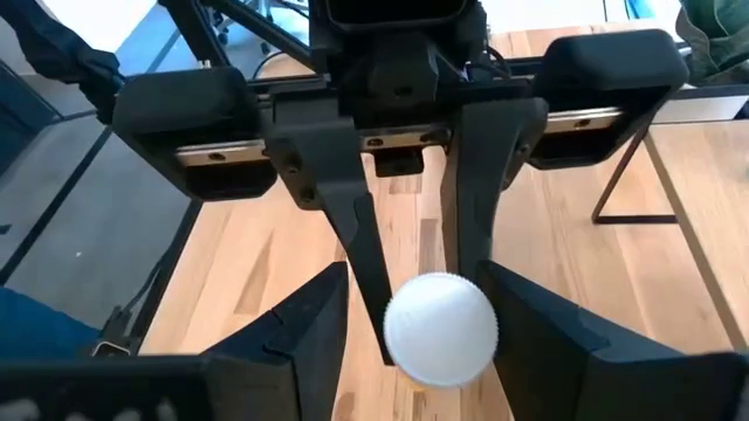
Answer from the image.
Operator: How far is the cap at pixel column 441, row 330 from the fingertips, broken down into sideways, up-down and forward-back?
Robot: Right by 0.3 centimetres / down by 0.1 centimetres / back by 2.4 centimetres
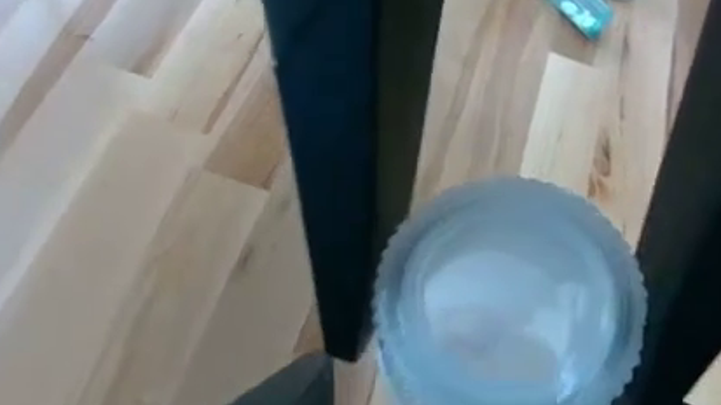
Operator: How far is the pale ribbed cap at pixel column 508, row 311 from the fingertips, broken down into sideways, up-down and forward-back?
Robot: Right by 0.3 centimetres / up by 2.6 centimetres / back by 2.8 centimetres
